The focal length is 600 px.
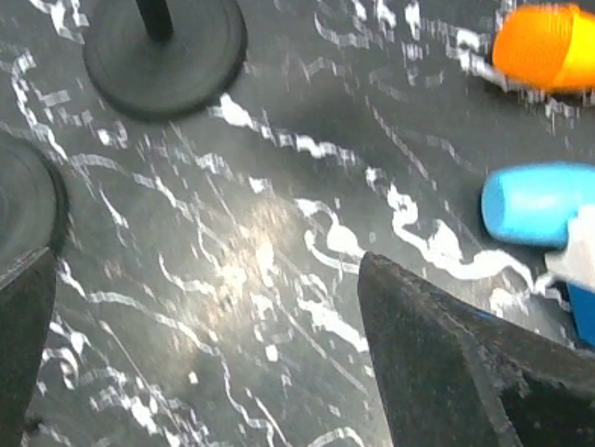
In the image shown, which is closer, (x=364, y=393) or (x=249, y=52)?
(x=364, y=393)

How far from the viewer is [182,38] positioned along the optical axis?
1.231ft

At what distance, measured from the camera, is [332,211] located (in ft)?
1.232

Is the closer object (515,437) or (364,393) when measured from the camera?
(515,437)

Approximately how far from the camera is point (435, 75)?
1.300 feet

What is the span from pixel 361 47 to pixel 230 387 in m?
0.232

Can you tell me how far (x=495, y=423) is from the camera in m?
0.086

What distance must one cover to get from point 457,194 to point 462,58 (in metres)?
0.092

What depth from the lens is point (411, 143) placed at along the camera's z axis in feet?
1.269

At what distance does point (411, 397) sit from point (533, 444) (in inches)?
1.67

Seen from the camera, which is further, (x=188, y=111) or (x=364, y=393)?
(x=188, y=111)

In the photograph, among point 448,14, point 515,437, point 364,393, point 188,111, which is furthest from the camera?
point 448,14

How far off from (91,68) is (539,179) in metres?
0.281

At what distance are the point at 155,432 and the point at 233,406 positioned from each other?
49 millimetres

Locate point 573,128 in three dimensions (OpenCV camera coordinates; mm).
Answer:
(171, -60, 395)

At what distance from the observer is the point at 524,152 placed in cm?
39.0

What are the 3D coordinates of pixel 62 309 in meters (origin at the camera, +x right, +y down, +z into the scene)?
(-0.145, 0.054, 0.353)

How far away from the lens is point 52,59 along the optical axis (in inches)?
15.08

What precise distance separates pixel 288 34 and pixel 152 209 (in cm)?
14.9

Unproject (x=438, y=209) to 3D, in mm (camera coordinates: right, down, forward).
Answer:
(85, -9, 380)

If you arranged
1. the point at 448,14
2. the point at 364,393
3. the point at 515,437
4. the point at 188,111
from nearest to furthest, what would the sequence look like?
the point at 515,437, the point at 364,393, the point at 188,111, the point at 448,14

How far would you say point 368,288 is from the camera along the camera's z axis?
14.8 cm

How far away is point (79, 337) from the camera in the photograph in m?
0.351
